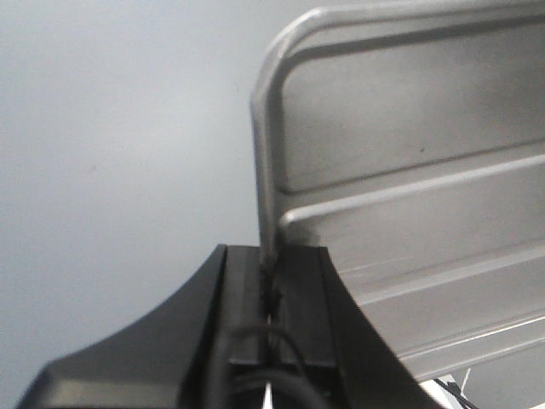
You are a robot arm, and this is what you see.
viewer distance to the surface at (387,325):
175 mm
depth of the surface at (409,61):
129 mm
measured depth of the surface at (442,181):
139 mm
